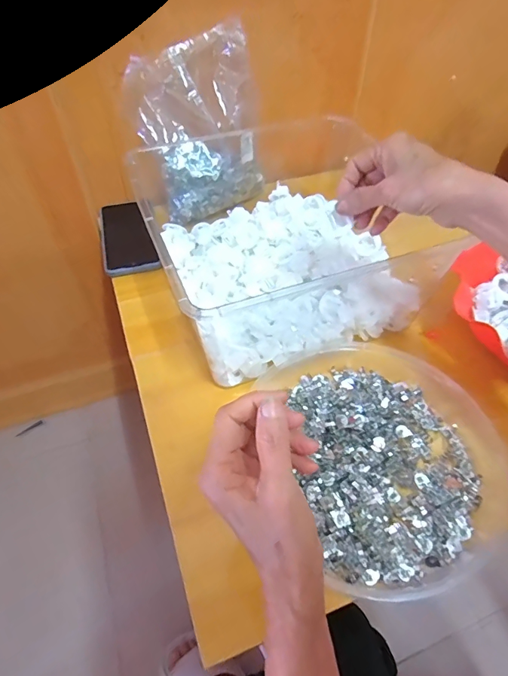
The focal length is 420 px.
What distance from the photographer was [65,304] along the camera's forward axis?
0.775 m

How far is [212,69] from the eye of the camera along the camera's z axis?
21.88 inches

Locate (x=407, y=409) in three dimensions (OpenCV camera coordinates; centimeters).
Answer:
(15.7, 7.3, 43.5)

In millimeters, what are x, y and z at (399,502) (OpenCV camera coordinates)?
(130, 147, 379)

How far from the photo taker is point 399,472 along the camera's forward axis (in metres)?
0.394

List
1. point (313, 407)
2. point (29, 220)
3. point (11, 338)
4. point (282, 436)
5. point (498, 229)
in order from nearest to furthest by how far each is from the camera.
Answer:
point (282, 436)
point (498, 229)
point (313, 407)
point (29, 220)
point (11, 338)

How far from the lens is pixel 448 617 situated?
74.8 centimetres

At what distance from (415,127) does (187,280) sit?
1.921 ft

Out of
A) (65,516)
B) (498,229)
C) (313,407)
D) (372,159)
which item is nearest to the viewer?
(498,229)

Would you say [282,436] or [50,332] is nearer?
[282,436]

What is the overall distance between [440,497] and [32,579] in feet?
2.678

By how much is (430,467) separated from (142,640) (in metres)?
0.667

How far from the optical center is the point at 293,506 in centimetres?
23.2

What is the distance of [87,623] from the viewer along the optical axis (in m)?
0.766

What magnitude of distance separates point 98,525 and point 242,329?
65.0 centimetres

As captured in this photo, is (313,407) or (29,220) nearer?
(313,407)

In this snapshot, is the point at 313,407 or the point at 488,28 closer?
the point at 313,407

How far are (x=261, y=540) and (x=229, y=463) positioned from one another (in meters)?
0.045

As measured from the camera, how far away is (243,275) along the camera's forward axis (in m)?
0.540

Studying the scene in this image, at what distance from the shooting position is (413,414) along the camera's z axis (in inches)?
17.03

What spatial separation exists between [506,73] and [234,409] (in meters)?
0.870

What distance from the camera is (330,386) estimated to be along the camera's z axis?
1.471ft

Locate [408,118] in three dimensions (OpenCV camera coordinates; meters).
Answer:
(0.285, -0.407, 0.785)
